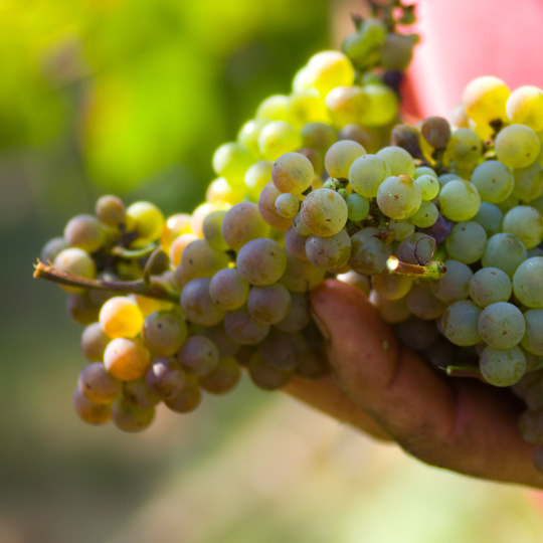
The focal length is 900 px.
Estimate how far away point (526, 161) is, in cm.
24.0
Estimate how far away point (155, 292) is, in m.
0.253
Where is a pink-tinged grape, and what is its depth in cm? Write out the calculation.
Location: (261, 261)
Edges: (236, 262), (286, 259)
Apparent size = √((286 - 236)² + (262 - 259)²) = 50 px
Actual size ≈ 1.3 cm
Distance = focal length × actual size / apparent size = 900 × 1.3 / 50 = 23.4 cm
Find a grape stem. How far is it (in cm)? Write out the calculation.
Location: (109, 285)
Edges: (34, 273), (179, 294)
Apparent size = √((179 - 34)² + (294 - 273)²) = 147 px
Actual size ≈ 4.0 cm
Distance = focal length × actual size / apparent size = 900 × 4.0 / 147 = 24.5 cm
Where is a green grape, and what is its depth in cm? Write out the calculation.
Location: (486, 100)
Edges: (482, 123), (490, 75)
Apparent size = √((490 - 482)² + (123 - 75)²) = 49 px
Actual size ≈ 1.3 cm
Distance = focal length × actual size / apparent size = 900 × 1.3 / 49 = 23.9 cm
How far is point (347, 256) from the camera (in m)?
0.227
